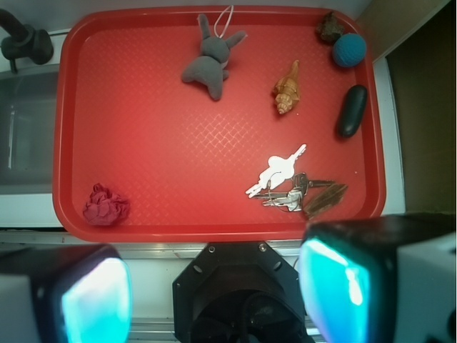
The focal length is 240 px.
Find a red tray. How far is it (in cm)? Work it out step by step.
Location: (214, 179)
Opposite edges: (55, 127), (379, 120)
Size in pixels = sqrt((379 - 55)^2 + (127 - 120)^2) = 324 px
True size: about 42.0 cm
Depth = focal length * true size / size in pixels = 240 * 42.0 / 324 = 31.1 cm
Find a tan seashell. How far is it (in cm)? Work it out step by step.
Location: (287, 88)
Opposite edges: (274, 87), (298, 87)
Size in pixels = 298 - 274 = 24 px
True size: about 2.8 cm
Depth = focal length * true size / size in pixels = 240 * 2.8 / 24 = 28.0 cm
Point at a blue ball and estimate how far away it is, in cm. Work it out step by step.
Location: (348, 50)
Opposite edges: (332, 50), (366, 50)
Size in pixels = 366 - 332 = 34 px
True size: about 4.3 cm
Depth = focal length * true size / size in pixels = 240 * 4.3 / 34 = 30.4 cm
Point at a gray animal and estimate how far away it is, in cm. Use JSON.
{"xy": [210, 58], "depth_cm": 28.1}
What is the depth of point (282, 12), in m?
0.308
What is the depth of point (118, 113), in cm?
30.6
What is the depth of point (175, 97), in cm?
30.8
